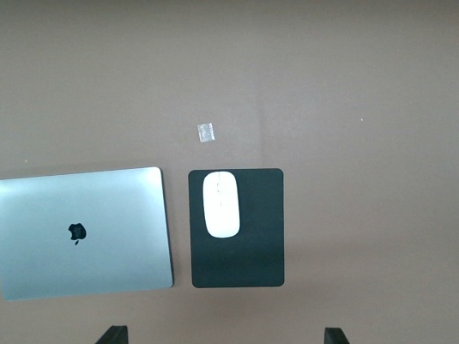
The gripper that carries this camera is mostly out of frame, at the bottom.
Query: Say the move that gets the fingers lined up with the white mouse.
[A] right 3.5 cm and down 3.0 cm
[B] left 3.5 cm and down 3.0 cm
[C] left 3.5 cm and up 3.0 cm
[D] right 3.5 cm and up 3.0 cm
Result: [C] left 3.5 cm and up 3.0 cm
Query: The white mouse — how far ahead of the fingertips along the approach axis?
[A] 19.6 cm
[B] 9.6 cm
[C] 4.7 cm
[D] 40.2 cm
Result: [D] 40.2 cm
